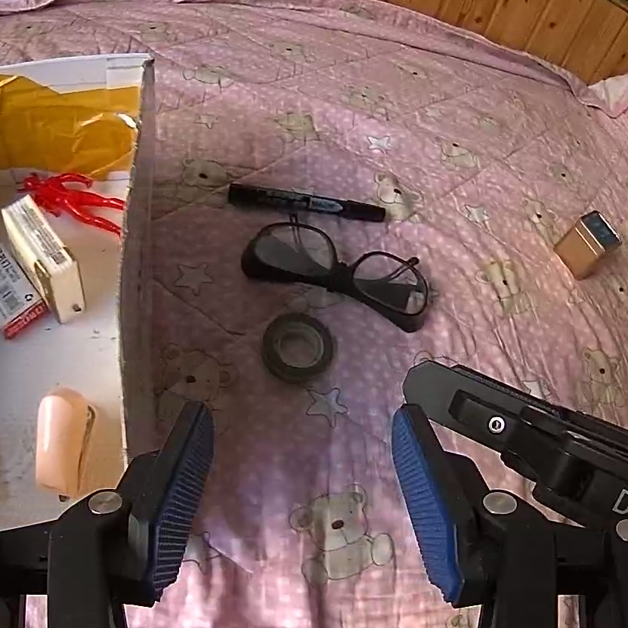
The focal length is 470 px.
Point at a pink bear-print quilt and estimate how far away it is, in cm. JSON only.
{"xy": [453, 99], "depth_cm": 56.1}
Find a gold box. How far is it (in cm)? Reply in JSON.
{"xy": [589, 244], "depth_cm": 39.5}
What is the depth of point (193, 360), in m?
0.292
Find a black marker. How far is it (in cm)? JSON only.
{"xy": [305, 203], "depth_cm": 37.9}
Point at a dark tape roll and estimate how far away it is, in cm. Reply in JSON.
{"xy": [297, 348], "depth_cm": 30.8}
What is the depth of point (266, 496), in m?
0.251
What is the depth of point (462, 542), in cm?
7.0
